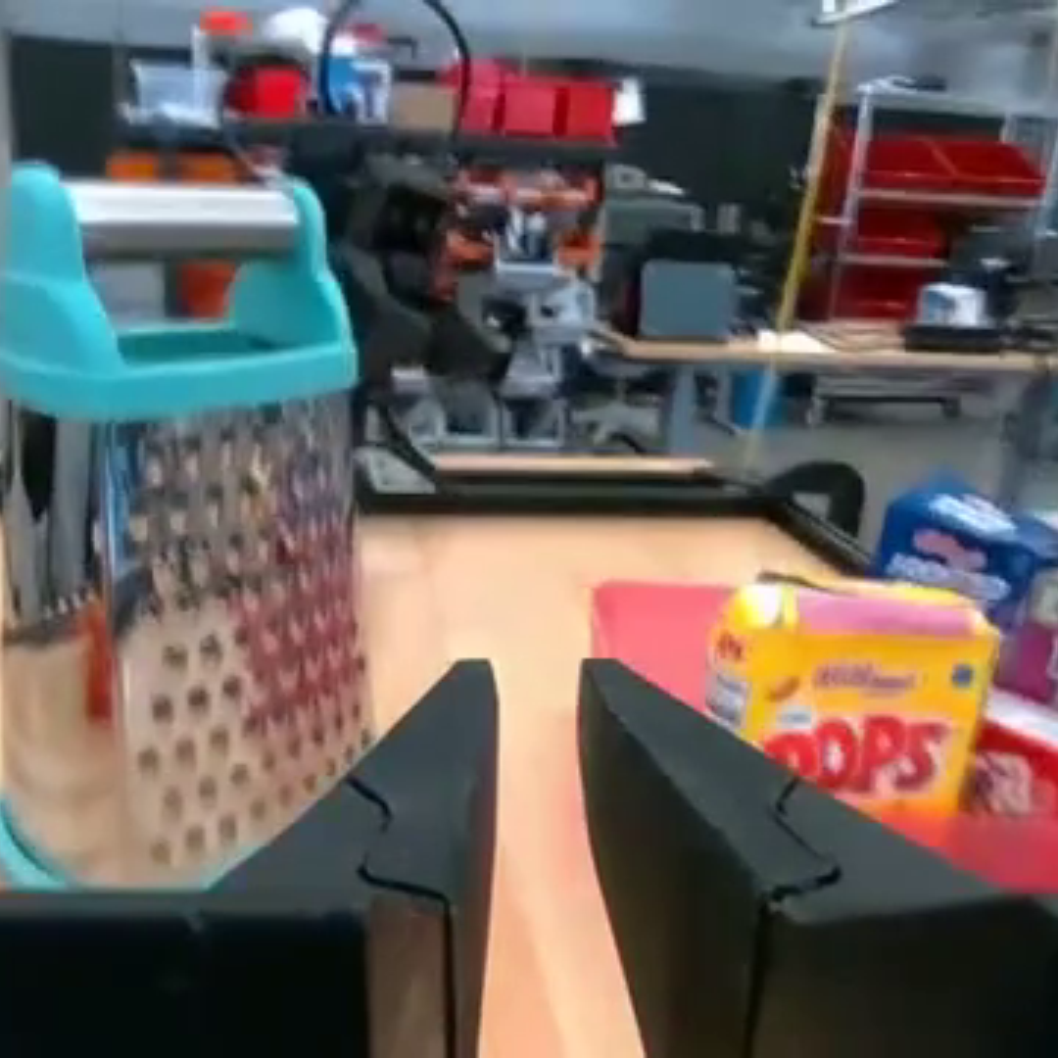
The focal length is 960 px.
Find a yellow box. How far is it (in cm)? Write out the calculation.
Location: (850, 659)
Edge pixels: (710, 653), (978, 717)
Size in pixels = √((978 - 710)² + (717 - 653)²) = 276 px
Physical size ≈ 8.8 cm
Distance from the camera = focal length × physical size / size in pixels = 960 × 8.8 / 276 = 30.6 cm
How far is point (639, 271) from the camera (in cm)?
222.6
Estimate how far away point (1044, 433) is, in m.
2.68
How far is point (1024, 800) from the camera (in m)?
0.31
